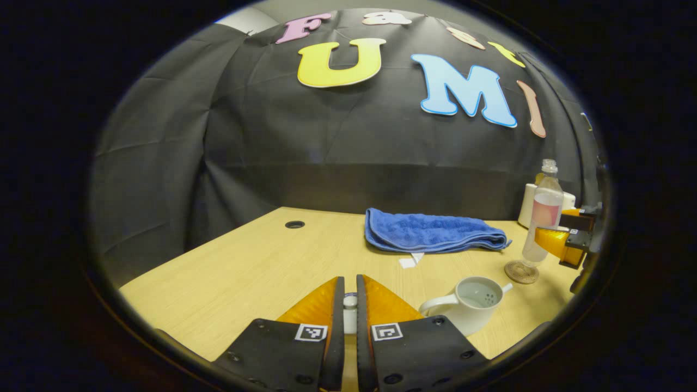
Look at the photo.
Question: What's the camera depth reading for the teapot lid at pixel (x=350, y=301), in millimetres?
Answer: 95 millimeters

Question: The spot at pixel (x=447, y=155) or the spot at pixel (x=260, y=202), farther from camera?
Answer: The spot at pixel (x=260, y=202)

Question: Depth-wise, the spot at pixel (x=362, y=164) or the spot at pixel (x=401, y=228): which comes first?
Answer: The spot at pixel (x=401, y=228)

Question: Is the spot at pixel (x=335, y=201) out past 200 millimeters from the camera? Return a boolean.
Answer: True

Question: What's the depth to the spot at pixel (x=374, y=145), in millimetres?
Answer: 515 millimeters

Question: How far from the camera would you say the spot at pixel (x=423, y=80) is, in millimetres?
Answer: 421 millimeters

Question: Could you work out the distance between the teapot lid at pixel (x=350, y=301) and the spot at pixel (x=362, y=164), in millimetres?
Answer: 487 millimeters

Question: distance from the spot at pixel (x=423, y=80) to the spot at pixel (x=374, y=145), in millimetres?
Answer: 338 millimeters

